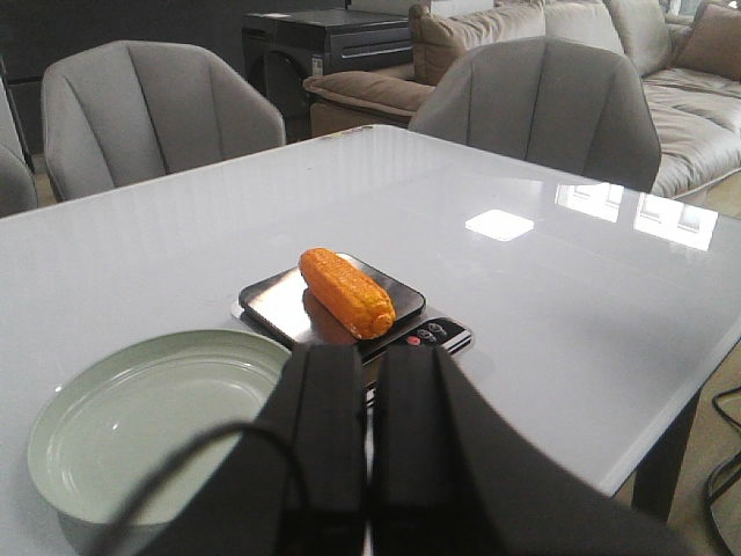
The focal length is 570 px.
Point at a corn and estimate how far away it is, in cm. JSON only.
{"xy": [343, 289], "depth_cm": 49.0}
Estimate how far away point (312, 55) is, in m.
2.137
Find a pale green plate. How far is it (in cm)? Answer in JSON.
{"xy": [114, 423], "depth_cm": 43.7}
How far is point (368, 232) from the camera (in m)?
0.754
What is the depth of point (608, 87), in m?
1.128
